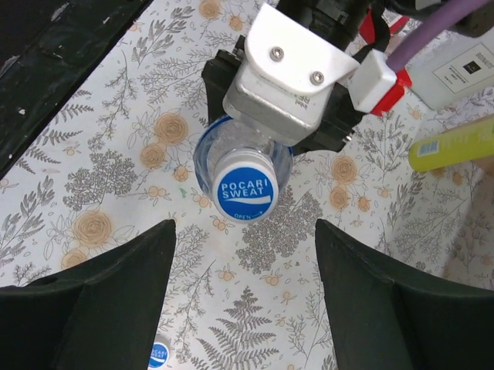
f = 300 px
Taking the yellow bottle at (468, 142) as zero, is the gripper's sideways error toward the camera's left or right? Answer: left
If the camera were rotated 180 degrees about its viewing axis, would the yellow bottle at (468, 142) appear to the left of the gripper? Answer: yes
The label at (472, 67) never gets reached by a sideways scan starting at the image centre if the scan goes which way, right or left? Answer: left
Which way should the label at (472, 67) slide to reach the nearer side edge of the photo, left or right? Answer: right
